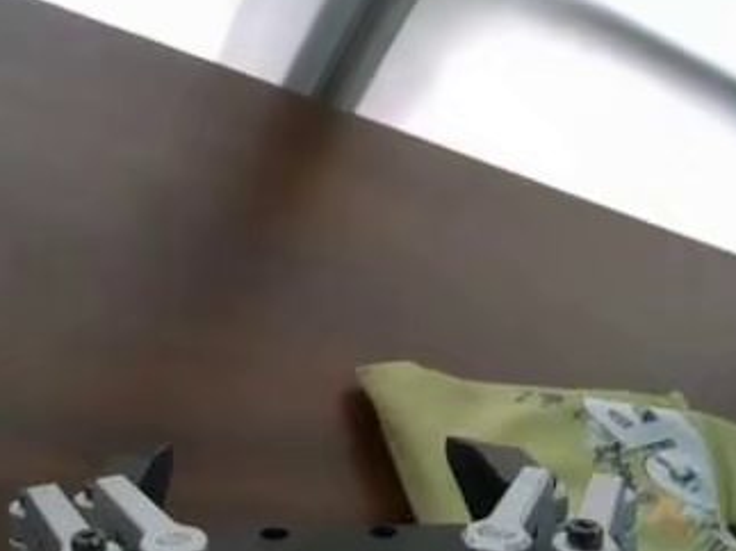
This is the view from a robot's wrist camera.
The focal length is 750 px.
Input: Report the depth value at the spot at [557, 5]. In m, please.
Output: around 0.896 m
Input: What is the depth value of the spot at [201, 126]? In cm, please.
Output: around 52.3 cm
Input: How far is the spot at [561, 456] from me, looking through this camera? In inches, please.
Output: around 16.5 in
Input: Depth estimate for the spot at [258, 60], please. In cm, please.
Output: around 80.4 cm
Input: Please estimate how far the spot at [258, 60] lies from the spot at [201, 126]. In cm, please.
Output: around 30.8 cm
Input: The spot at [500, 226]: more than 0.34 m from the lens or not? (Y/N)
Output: Y
